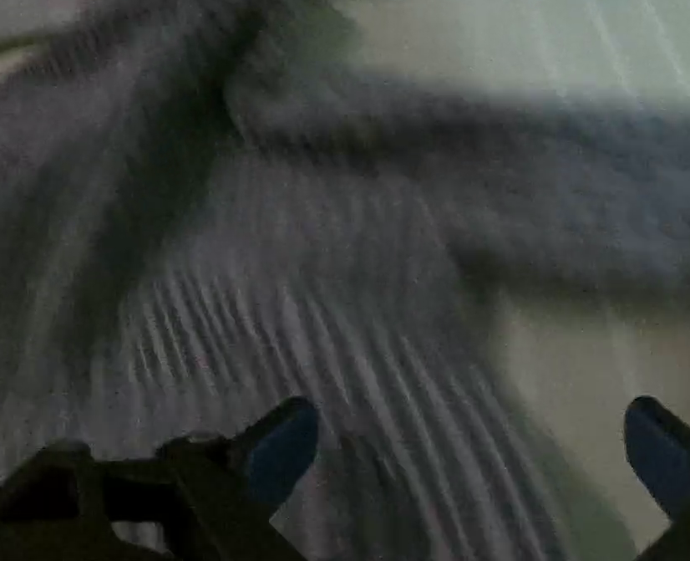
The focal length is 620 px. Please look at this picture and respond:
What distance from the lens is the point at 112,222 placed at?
258 mm

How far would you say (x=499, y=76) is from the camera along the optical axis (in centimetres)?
31.0

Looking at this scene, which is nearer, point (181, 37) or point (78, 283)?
point (78, 283)

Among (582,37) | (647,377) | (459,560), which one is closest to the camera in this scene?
(459,560)

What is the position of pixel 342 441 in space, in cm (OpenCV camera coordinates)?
(-0.2, 5.0, 19.2)

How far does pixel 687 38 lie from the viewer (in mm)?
312

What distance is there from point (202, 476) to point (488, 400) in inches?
4.91

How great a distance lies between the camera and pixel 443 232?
228mm

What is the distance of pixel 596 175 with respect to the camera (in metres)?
0.218

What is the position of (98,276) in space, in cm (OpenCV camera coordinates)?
(-10.3, 0.0, 24.3)

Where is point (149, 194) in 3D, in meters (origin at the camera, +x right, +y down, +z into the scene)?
(-0.089, -0.037, 0.268)

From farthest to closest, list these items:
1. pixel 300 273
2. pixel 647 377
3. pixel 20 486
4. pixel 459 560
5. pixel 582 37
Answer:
1. pixel 582 37
2. pixel 300 273
3. pixel 647 377
4. pixel 459 560
5. pixel 20 486

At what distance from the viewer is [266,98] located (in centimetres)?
28.8

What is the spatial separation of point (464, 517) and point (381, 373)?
0.179ft

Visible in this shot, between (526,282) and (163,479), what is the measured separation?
6.39 inches

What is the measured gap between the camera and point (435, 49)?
0.333m

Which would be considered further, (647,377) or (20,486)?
(647,377)

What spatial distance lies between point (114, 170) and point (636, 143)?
0.755ft

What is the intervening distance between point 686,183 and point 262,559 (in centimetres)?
21.0

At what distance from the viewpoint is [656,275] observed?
0.200 meters

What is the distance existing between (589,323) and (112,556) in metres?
0.186

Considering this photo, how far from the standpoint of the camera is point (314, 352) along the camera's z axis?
211 mm
